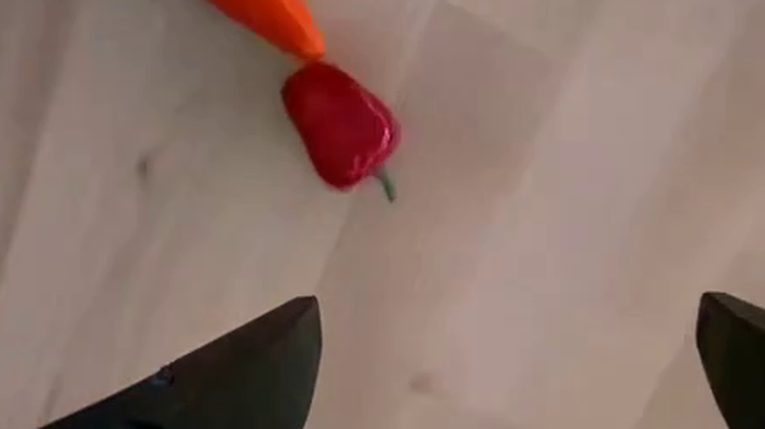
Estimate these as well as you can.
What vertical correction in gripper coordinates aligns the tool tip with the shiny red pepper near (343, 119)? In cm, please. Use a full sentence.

The up/down offset of the shiny red pepper near (343, 119) from the tool axis, in the tool frame, is 3.0 cm up.

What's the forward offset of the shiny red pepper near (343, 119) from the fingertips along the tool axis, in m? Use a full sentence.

The forward offset of the shiny red pepper near (343, 119) from the gripper's fingertips along the gripper's axis is 0.063 m.

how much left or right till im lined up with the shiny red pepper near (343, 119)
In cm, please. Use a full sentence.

Seen from the wrist camera, the shiny red pepper near (343, 119) is offset from the fingertips by 4.0 cm to the left.

